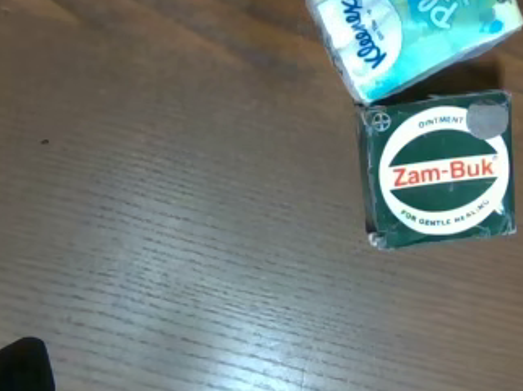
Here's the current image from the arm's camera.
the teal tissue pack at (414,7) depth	20.2 cm
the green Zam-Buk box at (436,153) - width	6.4 cm
